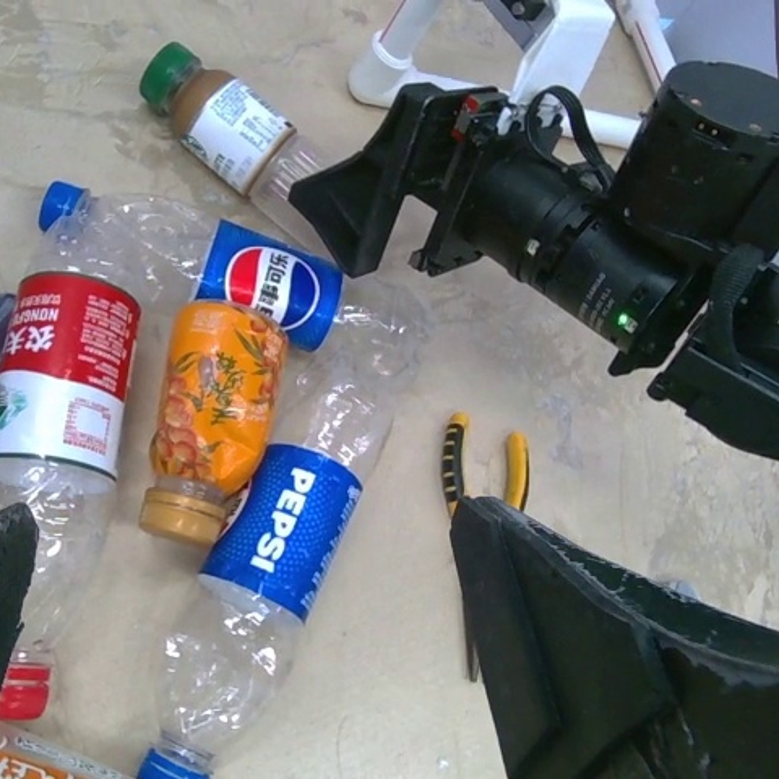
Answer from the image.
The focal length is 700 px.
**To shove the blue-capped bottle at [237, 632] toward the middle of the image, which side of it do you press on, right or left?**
Left

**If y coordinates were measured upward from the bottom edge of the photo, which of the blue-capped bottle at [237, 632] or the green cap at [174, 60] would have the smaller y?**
The blue-capped bottle

